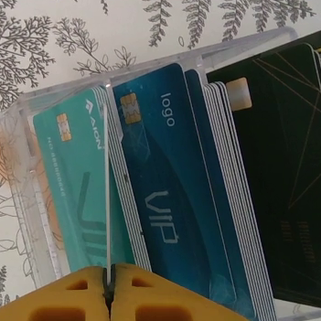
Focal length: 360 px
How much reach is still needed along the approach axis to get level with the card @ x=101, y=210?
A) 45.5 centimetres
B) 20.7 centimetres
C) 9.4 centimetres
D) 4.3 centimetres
D
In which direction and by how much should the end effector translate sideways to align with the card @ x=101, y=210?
left: 0.3 centimetres
